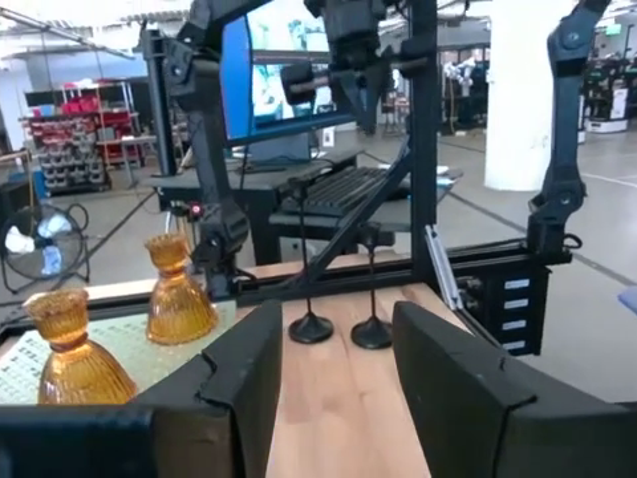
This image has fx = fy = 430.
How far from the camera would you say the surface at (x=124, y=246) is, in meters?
3.567 meters
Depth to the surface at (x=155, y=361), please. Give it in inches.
14.2 inches
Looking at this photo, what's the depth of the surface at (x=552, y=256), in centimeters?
79.5 centimeters
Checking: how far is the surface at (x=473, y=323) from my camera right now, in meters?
0.638 meters
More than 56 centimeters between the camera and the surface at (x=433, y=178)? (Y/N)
Y
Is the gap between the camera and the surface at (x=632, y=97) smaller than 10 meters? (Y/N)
Y
